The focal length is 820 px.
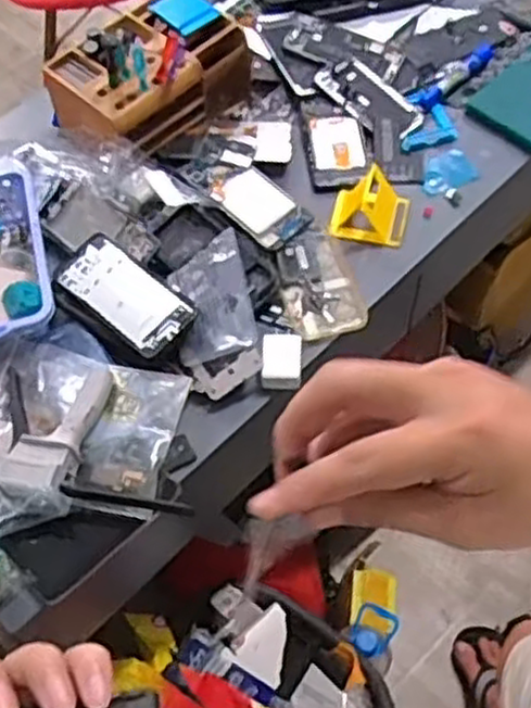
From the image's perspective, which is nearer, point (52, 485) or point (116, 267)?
point (52, 485)

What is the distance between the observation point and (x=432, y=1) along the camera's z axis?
114.2 cm

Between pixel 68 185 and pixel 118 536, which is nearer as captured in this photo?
pixel 118 536

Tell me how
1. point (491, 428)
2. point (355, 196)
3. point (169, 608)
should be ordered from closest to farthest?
point (491, 428), point (355, 196), point (169, 608)

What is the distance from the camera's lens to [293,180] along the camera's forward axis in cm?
97.5

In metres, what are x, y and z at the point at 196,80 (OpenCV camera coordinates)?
(-0.080, -0.313, 0.961)

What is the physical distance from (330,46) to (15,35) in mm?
1506

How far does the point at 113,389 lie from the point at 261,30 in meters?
0.562

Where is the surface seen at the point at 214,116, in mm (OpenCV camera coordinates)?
(-63, -290, 1024)

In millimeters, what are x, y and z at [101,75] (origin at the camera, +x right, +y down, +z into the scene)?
(-188, -317, 953)

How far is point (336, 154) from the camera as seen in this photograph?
0.997 m

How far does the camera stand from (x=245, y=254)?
0.876 m

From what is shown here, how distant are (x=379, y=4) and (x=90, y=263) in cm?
55.9

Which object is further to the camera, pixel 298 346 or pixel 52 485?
pixel 298 346

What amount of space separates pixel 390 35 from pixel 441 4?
94 mm

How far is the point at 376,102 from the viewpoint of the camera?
1025mm

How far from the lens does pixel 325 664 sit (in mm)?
1019

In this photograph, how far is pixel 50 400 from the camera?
809mm

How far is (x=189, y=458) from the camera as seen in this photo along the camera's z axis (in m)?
0.786

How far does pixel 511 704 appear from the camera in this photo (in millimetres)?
758

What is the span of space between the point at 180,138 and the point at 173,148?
0.018m

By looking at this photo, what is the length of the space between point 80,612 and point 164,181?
1.644ft

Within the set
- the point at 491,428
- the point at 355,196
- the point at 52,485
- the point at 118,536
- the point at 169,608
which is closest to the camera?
the point at 491,428
